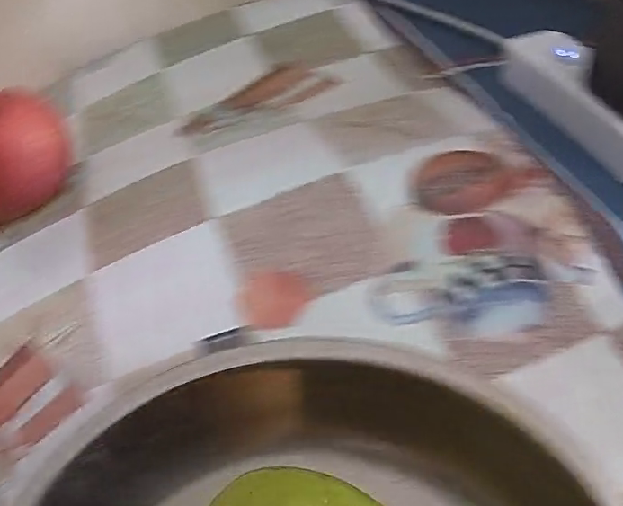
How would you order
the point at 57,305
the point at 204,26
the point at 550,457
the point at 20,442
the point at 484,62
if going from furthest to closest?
the point at 204,26, the point at 484,62, the point at 57,305, the point at 20,442, the point at 550,457

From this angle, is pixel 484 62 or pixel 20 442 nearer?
pixel 20 442

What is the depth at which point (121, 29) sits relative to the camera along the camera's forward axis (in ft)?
1.398

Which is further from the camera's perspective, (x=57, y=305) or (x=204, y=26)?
(x=204, y=26)

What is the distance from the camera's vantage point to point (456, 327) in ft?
0.719

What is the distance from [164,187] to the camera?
295mm

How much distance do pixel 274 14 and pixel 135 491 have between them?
0.354 m

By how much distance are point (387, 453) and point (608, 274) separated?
130 mm

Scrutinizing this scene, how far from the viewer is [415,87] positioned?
1.098 feet

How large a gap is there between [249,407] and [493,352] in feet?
0.325

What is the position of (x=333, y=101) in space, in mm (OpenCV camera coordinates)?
(13, -96, 336)

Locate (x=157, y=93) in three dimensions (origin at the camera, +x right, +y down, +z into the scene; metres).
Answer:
(-0.107, -0.120, 0.378)

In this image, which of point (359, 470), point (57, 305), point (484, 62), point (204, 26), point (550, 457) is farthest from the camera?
point (204, 26)

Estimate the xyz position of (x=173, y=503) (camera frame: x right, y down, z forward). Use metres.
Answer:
(-0.053, 0.092, 0.188)

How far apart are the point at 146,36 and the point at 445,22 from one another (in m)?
0.239

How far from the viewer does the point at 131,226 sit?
27.9 centimetres

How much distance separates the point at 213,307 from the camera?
0.787ft

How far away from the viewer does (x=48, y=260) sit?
0.279m

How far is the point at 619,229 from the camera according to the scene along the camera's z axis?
0.764 feet

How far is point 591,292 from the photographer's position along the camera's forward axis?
0.723ft

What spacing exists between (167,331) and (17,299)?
0.098 metres

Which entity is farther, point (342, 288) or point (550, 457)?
point (342, 288)

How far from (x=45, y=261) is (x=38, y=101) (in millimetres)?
106
